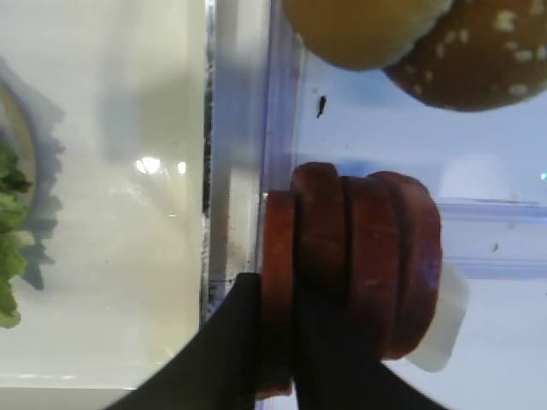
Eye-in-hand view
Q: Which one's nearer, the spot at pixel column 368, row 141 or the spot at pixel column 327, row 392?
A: The spot at pixel column 327, row 392
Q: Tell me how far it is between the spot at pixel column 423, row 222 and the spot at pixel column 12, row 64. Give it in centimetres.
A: About 14.4 cm
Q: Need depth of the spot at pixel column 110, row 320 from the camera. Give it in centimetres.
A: About 18.4 cm
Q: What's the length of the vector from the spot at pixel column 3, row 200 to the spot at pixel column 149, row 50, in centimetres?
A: About 6.9 cm
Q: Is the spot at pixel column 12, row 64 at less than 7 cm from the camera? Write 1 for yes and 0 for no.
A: 0
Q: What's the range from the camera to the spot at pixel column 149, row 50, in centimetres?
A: About 14.5 cm
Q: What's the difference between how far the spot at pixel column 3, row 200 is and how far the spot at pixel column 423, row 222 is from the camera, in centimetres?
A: About 2.0 cm
